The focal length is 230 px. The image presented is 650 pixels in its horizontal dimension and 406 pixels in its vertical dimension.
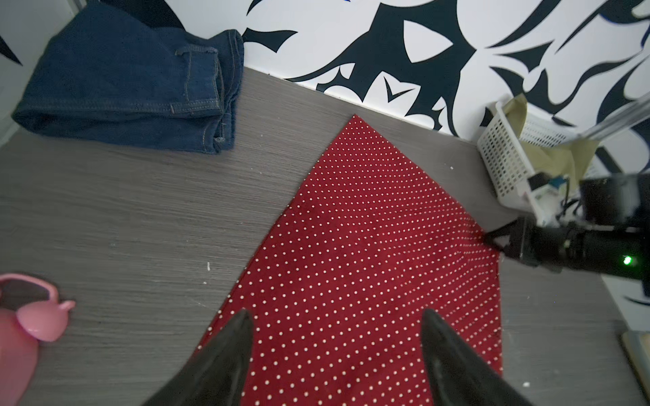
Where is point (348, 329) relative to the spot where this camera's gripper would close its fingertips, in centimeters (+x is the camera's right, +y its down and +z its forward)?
(2.2, 11.3, 20.2)

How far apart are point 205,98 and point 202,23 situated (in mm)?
226

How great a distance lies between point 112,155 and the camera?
29.8 centimetres

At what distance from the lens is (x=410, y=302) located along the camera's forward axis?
13.42 inches

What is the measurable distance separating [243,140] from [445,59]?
45.2 cm

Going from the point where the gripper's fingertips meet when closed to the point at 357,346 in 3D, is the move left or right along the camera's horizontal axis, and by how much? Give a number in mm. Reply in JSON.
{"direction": "right", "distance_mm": 33}

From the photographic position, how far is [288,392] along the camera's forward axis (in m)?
0.245

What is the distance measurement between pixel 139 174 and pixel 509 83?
750 mm

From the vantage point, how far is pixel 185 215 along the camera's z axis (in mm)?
294

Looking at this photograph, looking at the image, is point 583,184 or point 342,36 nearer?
point 583,184

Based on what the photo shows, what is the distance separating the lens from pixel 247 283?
11.01 inches

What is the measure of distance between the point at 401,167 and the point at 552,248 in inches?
10.34

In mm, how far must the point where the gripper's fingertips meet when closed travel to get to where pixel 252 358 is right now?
212

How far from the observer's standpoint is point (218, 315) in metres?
0.255

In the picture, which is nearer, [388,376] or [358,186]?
[388,376]

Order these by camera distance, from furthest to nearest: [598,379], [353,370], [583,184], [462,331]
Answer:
[598,379], [462,331], [583,184], [353,370]

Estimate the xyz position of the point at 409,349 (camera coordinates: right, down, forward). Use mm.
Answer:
(105, 197, 308)

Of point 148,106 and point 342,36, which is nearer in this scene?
point 148,106

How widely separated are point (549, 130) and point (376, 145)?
551 mm

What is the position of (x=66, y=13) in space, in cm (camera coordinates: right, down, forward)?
(-44.4, -28.2, 37.9)

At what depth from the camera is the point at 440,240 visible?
1.378 ft

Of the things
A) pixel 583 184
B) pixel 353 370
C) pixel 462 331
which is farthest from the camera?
pixel 462 331

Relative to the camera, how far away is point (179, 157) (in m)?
0.326

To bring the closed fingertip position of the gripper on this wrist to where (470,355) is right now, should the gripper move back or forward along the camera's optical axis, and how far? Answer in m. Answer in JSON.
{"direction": "back", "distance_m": 0.026}

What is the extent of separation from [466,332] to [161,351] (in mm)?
401

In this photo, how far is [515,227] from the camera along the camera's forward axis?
366 millimetres

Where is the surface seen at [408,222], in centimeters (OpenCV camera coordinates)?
(13.9, 4.8, 41.7)
